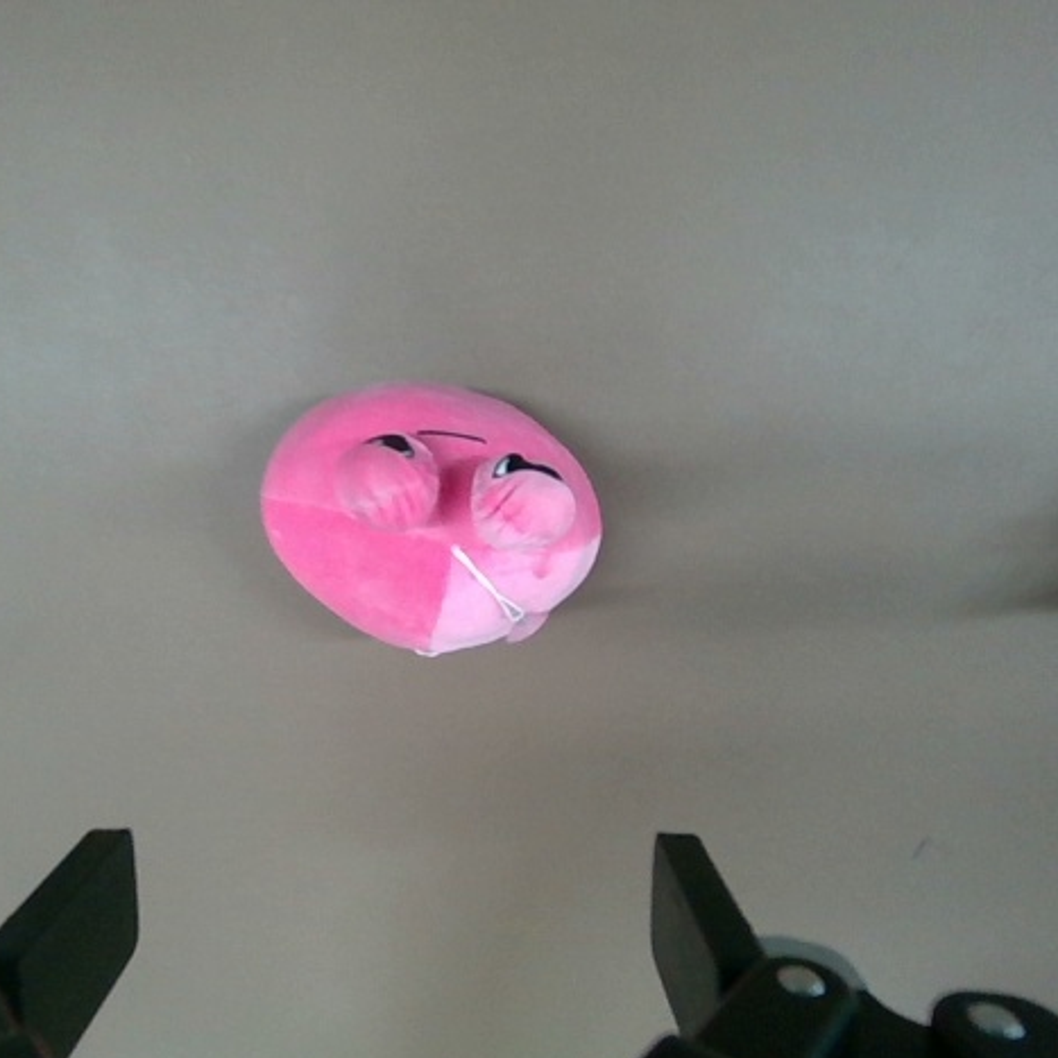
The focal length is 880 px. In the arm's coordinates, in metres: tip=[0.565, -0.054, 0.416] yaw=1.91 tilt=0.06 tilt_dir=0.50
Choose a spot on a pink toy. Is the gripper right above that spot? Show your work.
Pink toy: at (424, 508)
Going straight down, the gripper lands at: (423, 594)
Gap right in the image ≈ 0.002 m
Gap up in the image ≈ 0.048 m
Image right, in the arm's axes = (cos(yaw), sin(yaw)) = (cos(1.91), sin(1.91)) = (-0.333, 0.943)
Image up, in the arm's axes = (-sin(yaw), cos(yaw)) = (-0.943, -0.333)
Move = gap right × image right + gap up × image up = 0.002 × (-0.333, 0.943) + 0.048 × (-0.943, -0.333) = (-0.046, -0.014) m
Target = tip + move = (0.565, -0.054) + (-0.046, -0.014) = (0.519, -0.068) m
Distance to move = √((-0.046)² + (-0.014)²) = 0.048 m
Lined up (within 0.02 m)? 0.048 ≥ 0.02, so no
